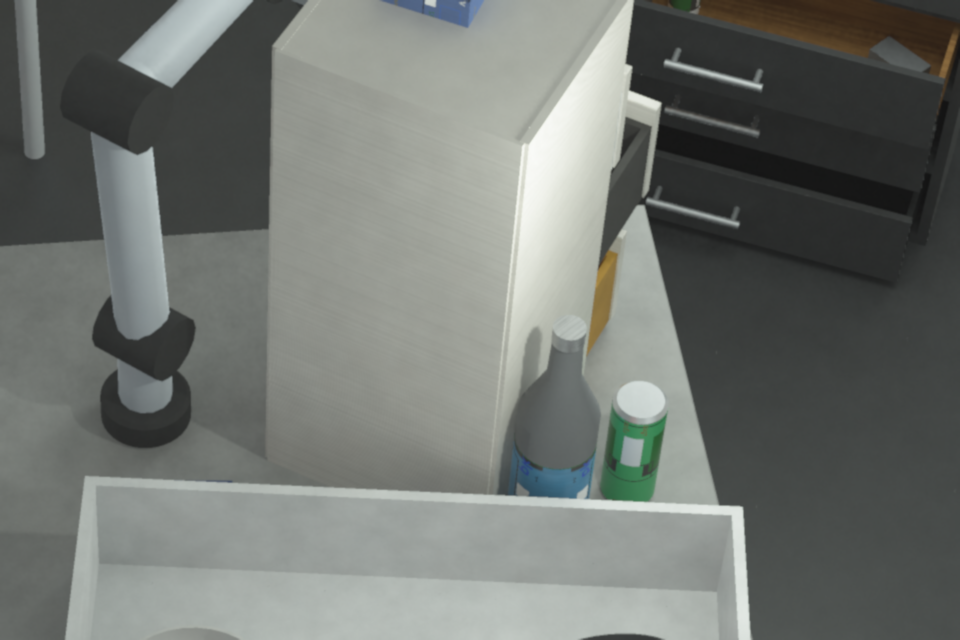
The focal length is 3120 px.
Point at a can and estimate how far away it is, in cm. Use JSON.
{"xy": [634, 442], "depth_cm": 292.1}
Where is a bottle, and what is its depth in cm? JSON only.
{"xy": [557, 423], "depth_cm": 279.7}
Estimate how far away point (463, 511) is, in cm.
284.8
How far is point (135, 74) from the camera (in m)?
2.67
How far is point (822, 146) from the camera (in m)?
4.22
